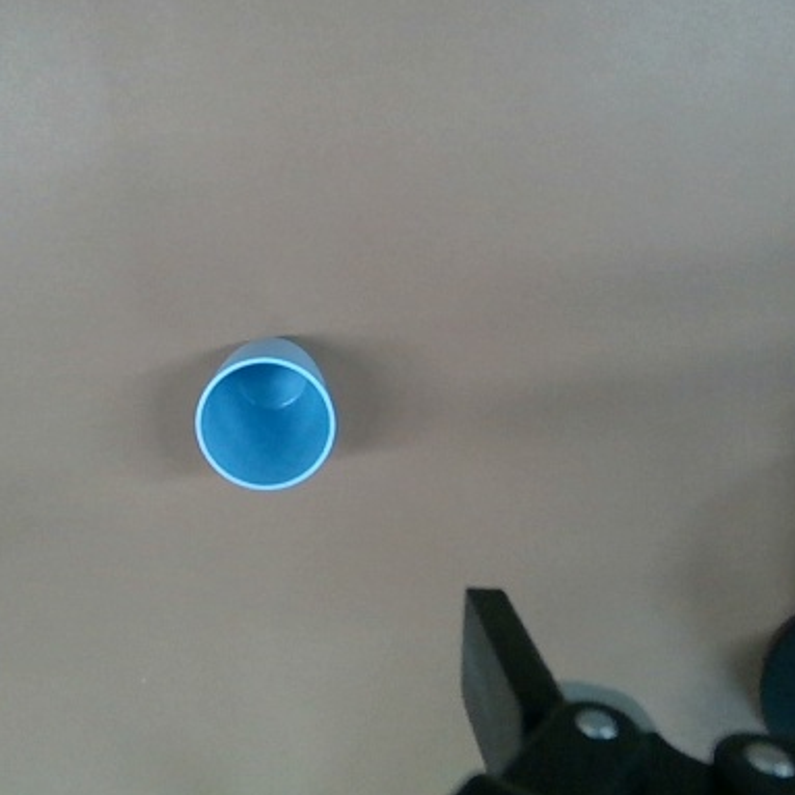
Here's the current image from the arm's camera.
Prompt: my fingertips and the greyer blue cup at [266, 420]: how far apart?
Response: Approx. 0.368 metres

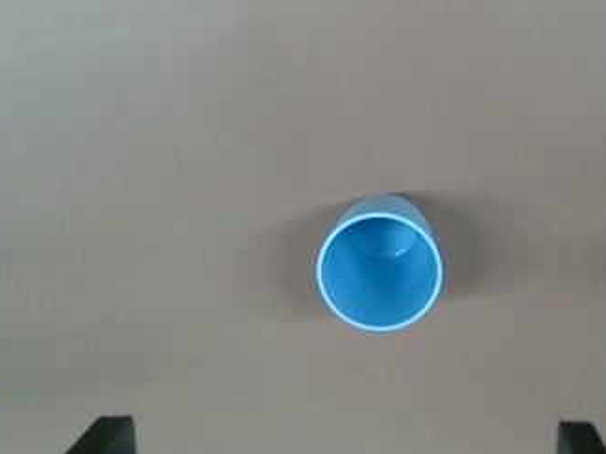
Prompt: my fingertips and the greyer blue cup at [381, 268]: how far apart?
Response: Approx. 0.362 metres

